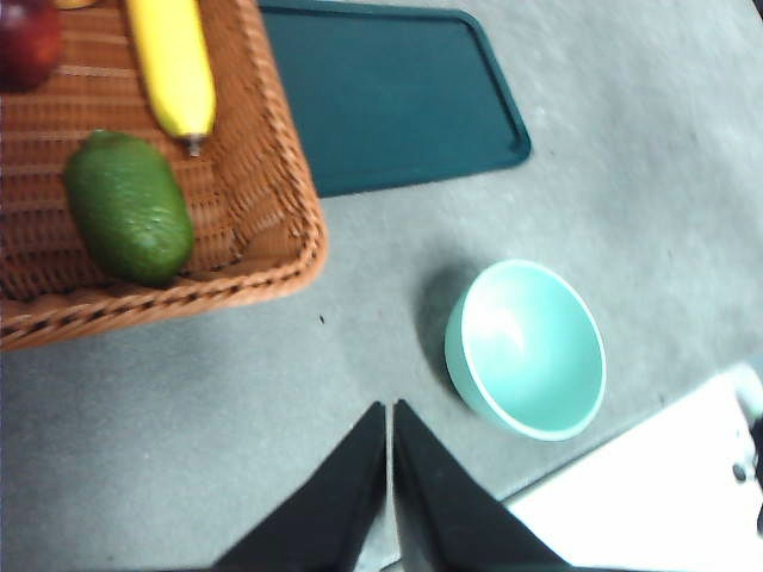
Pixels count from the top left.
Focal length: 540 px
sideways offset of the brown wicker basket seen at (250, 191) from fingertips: left by 8 cm
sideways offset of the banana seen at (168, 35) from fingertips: left by 13 cm
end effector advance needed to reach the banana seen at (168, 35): 24 cm
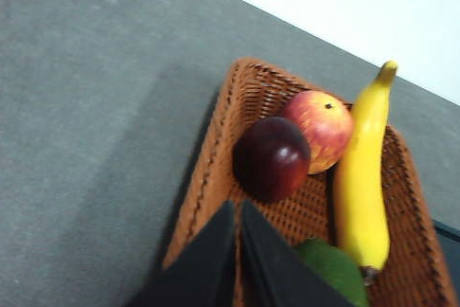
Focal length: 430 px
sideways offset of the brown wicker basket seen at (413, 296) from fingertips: right by 12 cm
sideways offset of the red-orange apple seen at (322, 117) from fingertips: right by 7 cm
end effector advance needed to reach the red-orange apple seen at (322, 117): 24 cm
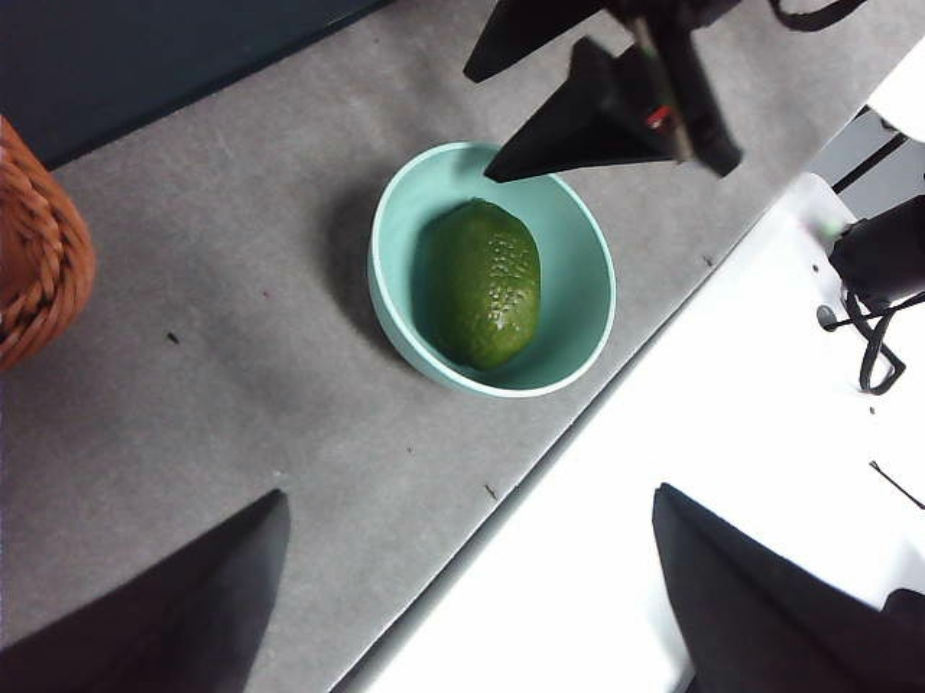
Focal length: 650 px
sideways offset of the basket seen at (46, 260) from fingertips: left by 13 cm
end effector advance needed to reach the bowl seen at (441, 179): 22 cm
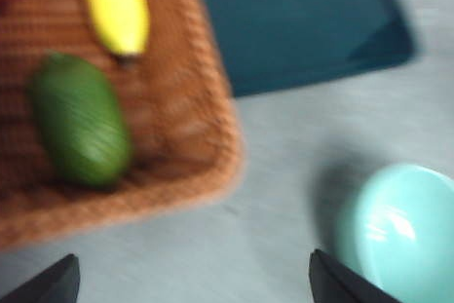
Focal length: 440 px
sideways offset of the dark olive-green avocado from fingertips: left by 7 cm
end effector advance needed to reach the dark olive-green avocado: 14 cm
